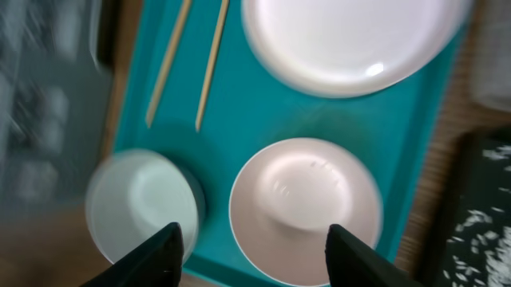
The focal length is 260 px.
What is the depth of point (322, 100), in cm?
25.1
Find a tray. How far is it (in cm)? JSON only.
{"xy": [261, 112], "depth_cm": 26.5}
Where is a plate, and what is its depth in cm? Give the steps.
Pixel: (341, 47)
Edge pixels: (252, 49), (441, 49)
Span in pixels = 441 - 252 = 189 px
Real span ≈ 16.1 cm
Depth = focal length * real span / span in pixels = 260 * 16.1 / 189 = 22.1 cm
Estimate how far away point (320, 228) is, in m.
0.242
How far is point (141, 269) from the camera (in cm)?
6.3
